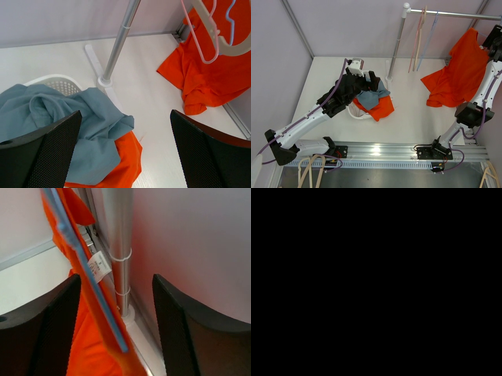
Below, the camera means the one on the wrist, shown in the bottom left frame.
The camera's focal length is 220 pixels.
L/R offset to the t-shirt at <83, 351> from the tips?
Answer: Left by 7.9 centimeters.
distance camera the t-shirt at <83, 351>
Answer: Roughly 50.0 centimeters.
